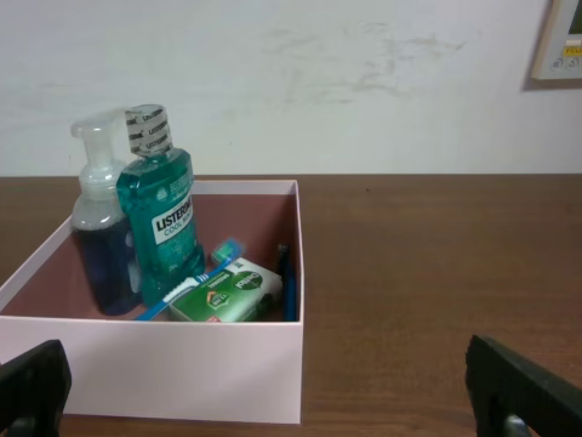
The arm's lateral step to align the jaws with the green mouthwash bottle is 8 cm to the left.
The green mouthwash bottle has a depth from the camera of 30 cm.
